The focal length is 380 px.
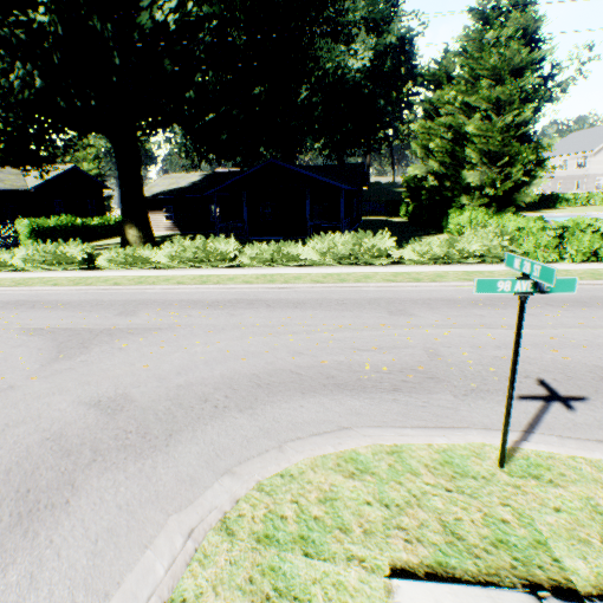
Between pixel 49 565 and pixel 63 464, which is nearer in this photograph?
pixel 49 565

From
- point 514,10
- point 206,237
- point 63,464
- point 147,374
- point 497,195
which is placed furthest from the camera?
point 514,10

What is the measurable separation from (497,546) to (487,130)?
89.1ft

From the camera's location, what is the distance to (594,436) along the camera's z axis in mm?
5319

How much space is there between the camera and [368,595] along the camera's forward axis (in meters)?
3.18

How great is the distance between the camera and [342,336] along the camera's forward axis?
903cm

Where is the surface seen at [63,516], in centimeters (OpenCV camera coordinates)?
(-261, 234, 401)

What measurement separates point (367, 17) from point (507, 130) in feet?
73.4

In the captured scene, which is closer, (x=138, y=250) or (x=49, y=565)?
(x=49, y=565)

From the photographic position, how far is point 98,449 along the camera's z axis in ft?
16.6

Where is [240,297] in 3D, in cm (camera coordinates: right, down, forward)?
(-211, -14, 1274)

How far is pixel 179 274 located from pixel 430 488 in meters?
14.0

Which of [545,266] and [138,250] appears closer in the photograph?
[545,266]

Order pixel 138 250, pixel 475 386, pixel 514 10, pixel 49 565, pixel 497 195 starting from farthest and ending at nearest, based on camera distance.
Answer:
pixel 514 10
pixel 497 195
pixel 138 250
pixel 475 386
pixel 49 565

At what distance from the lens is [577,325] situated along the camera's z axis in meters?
9.44

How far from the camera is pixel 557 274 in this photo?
14266mm

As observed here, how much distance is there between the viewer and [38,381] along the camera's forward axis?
703 cm

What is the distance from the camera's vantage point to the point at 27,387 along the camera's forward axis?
681 cm

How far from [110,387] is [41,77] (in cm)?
1463

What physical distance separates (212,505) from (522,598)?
2.93 meters

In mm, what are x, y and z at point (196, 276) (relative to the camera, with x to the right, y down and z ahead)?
(-4493, -1080, 15826)

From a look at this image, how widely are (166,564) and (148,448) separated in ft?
6.10

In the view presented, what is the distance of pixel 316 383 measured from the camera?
6.81 meters
